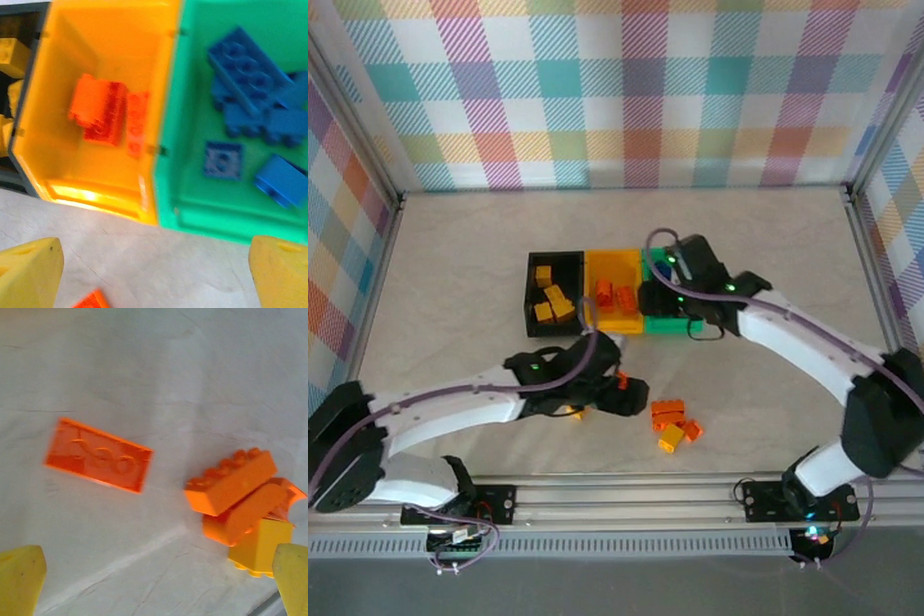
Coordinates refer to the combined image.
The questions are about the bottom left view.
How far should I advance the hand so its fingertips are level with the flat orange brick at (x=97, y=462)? roughly 77 mm
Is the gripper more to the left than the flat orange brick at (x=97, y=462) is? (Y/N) N
